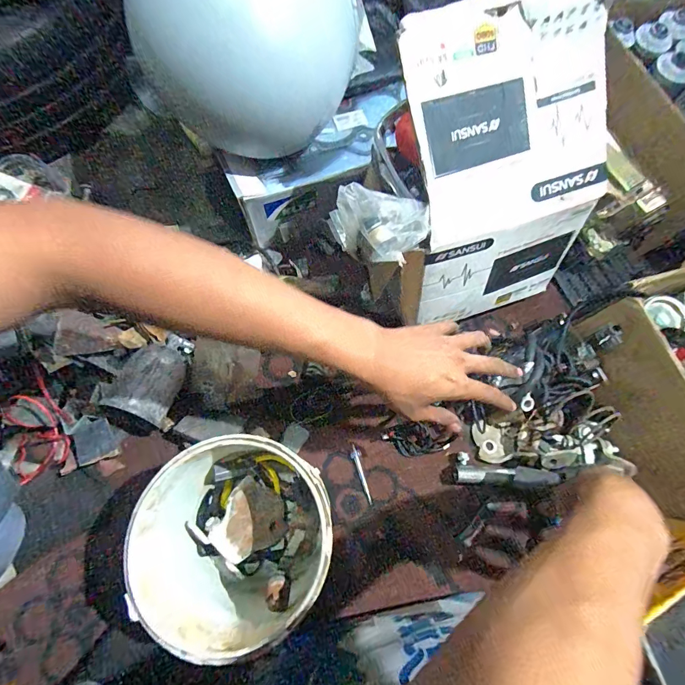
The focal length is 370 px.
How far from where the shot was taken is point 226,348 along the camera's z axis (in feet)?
1.84

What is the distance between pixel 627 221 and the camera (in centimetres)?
56.8

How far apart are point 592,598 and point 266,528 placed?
0.36 meters

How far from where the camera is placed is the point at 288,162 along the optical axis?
56.9 centimetres

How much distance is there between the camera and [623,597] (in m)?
0.21

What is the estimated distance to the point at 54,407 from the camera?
51.3cm

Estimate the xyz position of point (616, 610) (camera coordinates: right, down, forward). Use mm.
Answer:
(149, 145, 203)

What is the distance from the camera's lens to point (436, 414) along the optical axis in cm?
37.8

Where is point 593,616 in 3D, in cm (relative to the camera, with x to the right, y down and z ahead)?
(13.0, 14.2, 19.3)

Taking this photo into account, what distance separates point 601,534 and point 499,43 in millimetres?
437

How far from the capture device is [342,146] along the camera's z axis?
58.0 cm

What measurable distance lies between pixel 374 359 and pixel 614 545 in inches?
8.04

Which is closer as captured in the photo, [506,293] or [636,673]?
[636,673]

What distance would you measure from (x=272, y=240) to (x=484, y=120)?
34.5 centimetres

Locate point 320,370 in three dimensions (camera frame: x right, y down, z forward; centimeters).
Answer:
(-3.3, 4.3, 56.9)

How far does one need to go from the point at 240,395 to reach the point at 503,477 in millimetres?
386

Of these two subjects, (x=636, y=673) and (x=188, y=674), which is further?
(x=188, y=674)

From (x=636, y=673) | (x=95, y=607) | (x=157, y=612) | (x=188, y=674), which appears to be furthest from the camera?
(x=95, y=607)

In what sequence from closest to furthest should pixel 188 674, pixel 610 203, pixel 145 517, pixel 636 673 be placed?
pixel 636 673, pixel 145 517, pixel 188 674, pixel 610 203

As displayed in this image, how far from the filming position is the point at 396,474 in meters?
0.54

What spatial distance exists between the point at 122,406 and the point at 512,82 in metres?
0.56

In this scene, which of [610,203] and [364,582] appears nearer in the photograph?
[364,582]

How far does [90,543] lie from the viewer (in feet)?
1.63
